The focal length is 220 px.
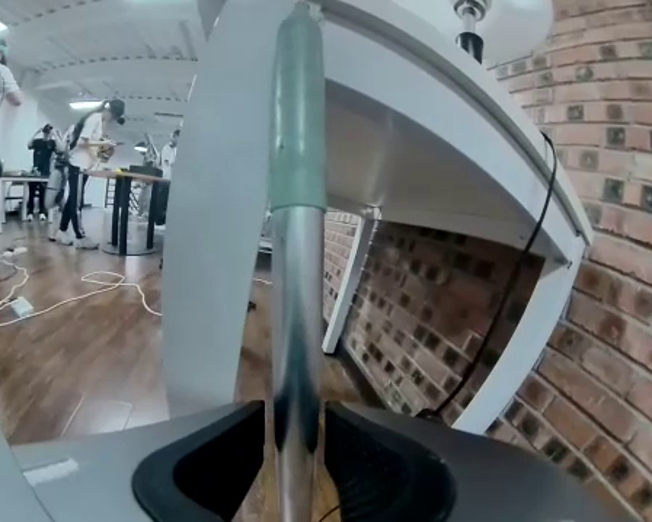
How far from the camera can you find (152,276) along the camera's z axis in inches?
51.27

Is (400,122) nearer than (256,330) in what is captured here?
Yes

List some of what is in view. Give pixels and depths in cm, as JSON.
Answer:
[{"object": "corner leg", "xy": [216, 218], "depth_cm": 10.0}, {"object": "broom", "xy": [296, 247], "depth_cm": 8.7}]

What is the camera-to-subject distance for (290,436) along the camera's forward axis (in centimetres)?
8.0

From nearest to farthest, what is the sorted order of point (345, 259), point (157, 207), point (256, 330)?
point (256, 330) → point (345, 259) → point (157, 207)

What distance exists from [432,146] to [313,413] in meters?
0.189

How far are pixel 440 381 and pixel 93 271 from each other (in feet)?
6.787

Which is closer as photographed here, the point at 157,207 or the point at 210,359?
the point at 210,359

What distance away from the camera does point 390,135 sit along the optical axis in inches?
6.32

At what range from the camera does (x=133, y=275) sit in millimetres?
1219

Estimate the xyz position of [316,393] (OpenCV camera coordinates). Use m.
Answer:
(-0.003, 0.058, 0.086)

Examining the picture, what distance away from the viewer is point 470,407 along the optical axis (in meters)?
0.349

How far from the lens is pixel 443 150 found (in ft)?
0.506

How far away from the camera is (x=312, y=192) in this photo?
9.0cm

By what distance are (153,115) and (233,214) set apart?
652.8 centimetres

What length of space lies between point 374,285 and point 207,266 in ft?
2.802

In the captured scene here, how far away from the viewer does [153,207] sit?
1887 millimetres

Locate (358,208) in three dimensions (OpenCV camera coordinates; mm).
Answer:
(136, -216, 913)
